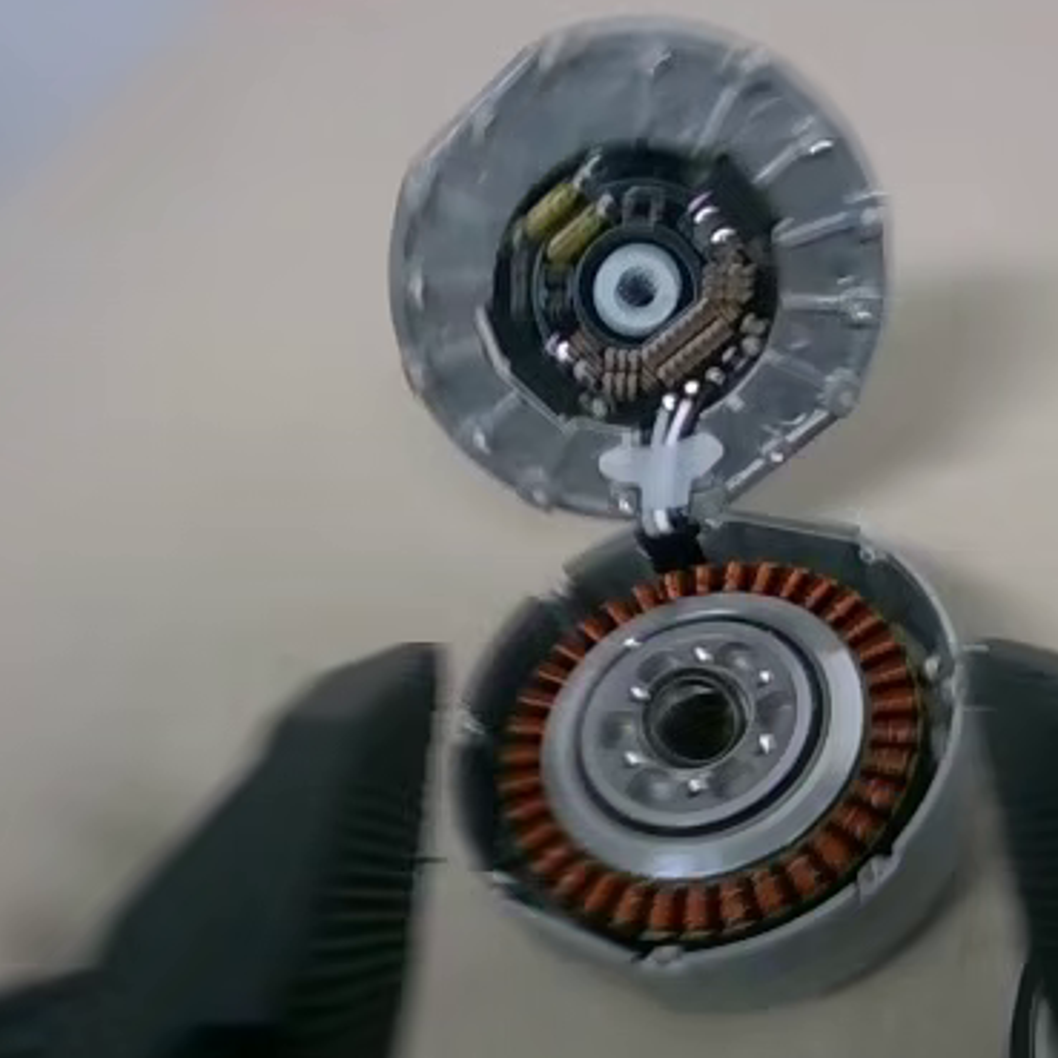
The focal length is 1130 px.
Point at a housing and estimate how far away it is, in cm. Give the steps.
Location: (701, 726)
Opposite edges: (684, 571), (754, 1004)
Size in the image = sqrt((754 - 684)**2 + (1004 - 571)**2) = 439 px
Physical size ~ 8.0 cm
Distance from the camera = focal length * physical size / size in the image = 1130 * 8.0 / 439 = 20.6 cm
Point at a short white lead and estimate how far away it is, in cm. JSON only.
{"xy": [655, 474], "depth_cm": 21.9}
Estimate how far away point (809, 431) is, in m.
0.215
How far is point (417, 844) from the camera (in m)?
0.094
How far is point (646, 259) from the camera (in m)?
0.209
